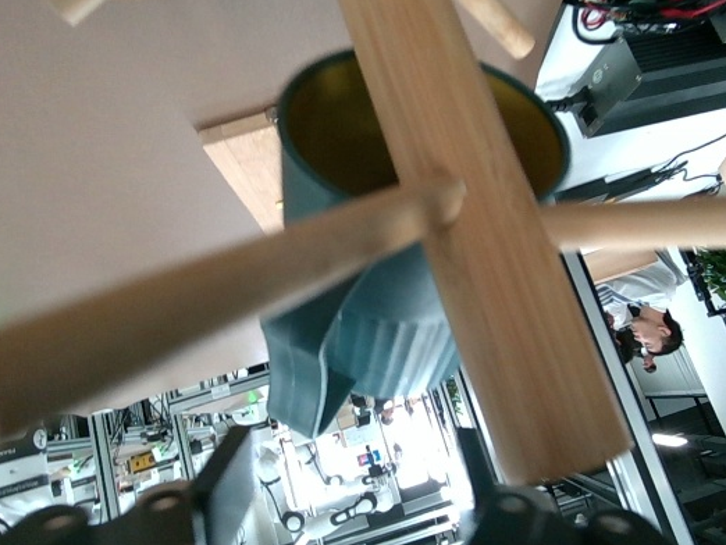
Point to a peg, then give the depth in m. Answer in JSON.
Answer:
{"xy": [203, 291], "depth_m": 0.072}

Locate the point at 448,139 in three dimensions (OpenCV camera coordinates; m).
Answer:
(0.016, -0.025, 0.102)

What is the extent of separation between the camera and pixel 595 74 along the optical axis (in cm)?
56.6

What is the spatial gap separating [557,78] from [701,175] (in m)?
0.81

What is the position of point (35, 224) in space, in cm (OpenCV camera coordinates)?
(-31.9, -4.7, 53.7)

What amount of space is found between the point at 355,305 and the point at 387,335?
0.59 inches

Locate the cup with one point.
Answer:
(397, 263)

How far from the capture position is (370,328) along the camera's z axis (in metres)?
0.15

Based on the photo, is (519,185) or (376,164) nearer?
(519,185)

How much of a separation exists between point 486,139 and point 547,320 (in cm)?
3.6

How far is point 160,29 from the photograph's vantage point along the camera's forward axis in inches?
13.79

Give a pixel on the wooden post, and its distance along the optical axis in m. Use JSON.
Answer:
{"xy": [480, 221], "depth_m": 0.098}

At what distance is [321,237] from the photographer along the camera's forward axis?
0.08 meters

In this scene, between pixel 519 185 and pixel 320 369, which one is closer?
pixel 519 185

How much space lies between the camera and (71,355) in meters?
0.06

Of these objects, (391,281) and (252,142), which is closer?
(391,281)

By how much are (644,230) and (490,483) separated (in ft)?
0.22

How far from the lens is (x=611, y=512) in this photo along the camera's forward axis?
0.352 feet

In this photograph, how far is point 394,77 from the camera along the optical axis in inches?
4.23

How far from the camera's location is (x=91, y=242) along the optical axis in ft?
1.99
